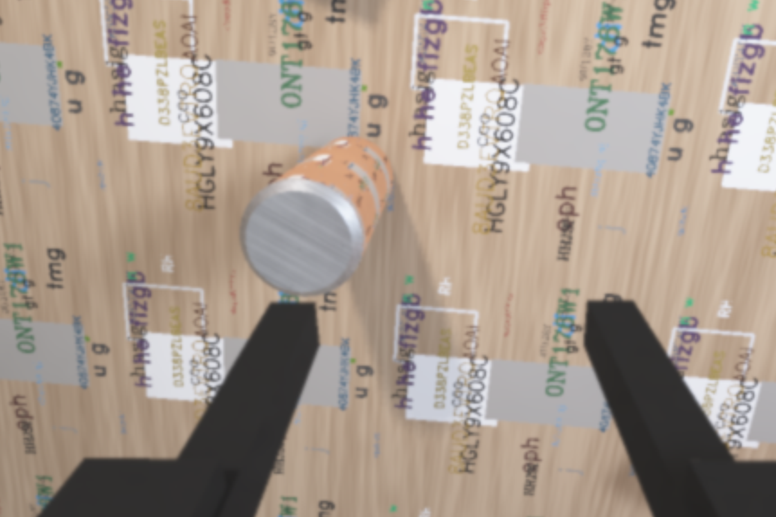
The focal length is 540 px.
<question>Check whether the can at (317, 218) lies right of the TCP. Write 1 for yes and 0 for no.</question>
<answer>0</answer>
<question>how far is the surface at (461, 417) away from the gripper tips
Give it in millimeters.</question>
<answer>286 mm</answer>
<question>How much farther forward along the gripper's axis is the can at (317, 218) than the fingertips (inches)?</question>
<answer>3.2 in</answer>
